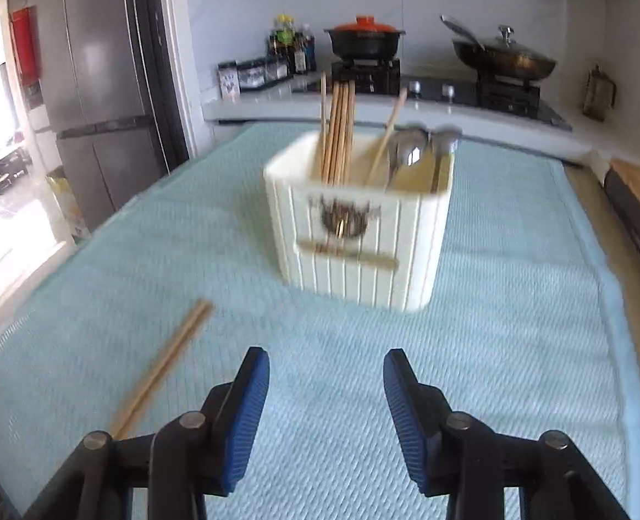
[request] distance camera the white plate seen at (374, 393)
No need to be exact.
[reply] I can't find the white plate in this picture.
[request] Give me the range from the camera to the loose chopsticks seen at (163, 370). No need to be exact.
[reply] 27 centimeters
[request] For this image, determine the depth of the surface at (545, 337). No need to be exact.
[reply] 27 centimeters
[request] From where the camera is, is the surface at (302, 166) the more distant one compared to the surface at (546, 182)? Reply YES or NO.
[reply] NO
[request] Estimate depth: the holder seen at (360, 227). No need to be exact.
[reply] 27 centimeters
